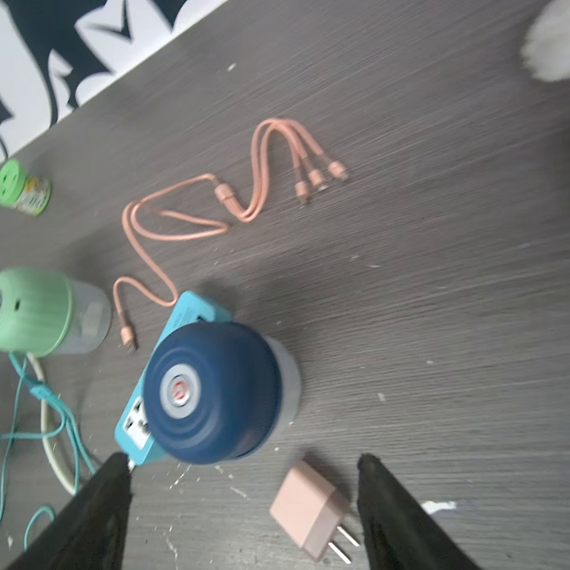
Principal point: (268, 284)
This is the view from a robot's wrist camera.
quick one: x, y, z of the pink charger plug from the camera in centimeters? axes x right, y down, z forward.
(3.9, 15.2, 22.9)
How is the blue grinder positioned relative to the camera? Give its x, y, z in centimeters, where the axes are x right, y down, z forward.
(-2.5, 5.6, 18.2)
